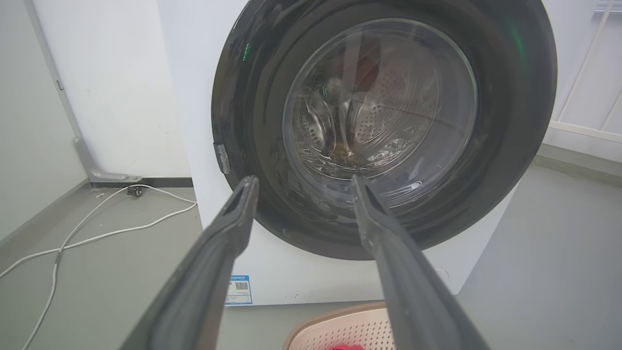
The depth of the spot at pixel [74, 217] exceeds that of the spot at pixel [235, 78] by 59.2 centimeters.
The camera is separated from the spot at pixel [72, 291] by 63.2 centimeters.
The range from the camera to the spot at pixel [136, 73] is 85.1 centimeters.
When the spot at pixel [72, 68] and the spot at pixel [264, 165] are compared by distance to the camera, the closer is the spot at pixel [264, 165].
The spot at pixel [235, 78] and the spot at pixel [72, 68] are 95.5 centimeters apart.
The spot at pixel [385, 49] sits 35.2 centimeters from the camera.
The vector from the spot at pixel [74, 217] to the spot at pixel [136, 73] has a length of 62.1 centimeters.
